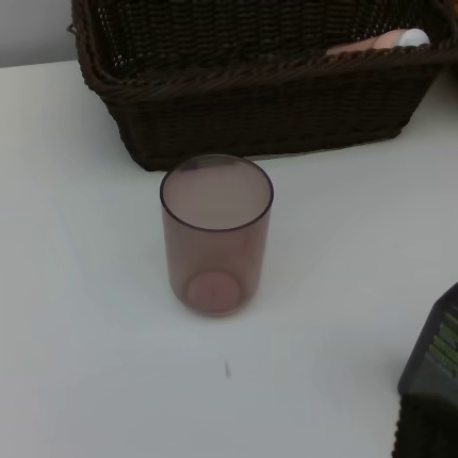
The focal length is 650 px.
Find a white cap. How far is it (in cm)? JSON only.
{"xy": [413, 37], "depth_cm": 51.3}
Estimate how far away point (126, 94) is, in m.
0.468
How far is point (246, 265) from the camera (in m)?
0.410
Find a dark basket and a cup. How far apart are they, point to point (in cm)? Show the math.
Dark basket: pixel (195, 77), depth ≈ 46.6 cm
Cup: pixel (216, 196), depth ≈ 42.8 cm
Difference across the image ≈ 9.0 cm
Depth difference = 46.6 − 42.8 = 3.8 cm
Straight-line distance = √(difference across the image² + depth difference²) = √(9.0² + 3.8²) = 9.8 cm
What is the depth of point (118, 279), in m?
0.482
